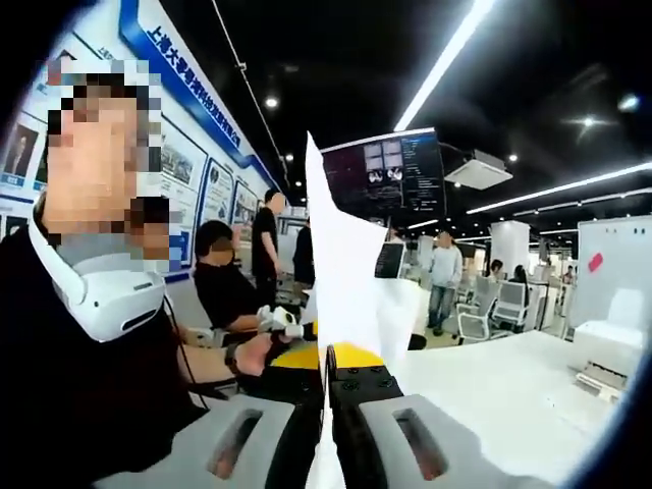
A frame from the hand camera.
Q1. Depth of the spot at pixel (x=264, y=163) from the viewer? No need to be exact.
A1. I'd estimate 3.5 metres.

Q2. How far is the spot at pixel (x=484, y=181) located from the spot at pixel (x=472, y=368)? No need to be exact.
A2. Looks like 3.5 metres.

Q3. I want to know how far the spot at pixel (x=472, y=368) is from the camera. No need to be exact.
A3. The camera is 0.5 metres from the spot at pixel (x=472, y=368).

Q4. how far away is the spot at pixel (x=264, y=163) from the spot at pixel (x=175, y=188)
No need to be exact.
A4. Approximately 2.4 metres.

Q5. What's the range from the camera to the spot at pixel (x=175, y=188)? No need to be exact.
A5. 1.3 metres.

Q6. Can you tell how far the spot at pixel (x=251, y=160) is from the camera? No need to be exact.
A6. The spot at pixel (x=251, y=160) sits about 2.9 metres away.

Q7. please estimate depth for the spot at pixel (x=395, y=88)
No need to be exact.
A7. Maybe 1.8 metres.

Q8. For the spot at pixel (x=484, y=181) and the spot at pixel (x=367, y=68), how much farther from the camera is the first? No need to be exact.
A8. The spot at pixel (x=484, y=181) is farther by 1.1 metres.

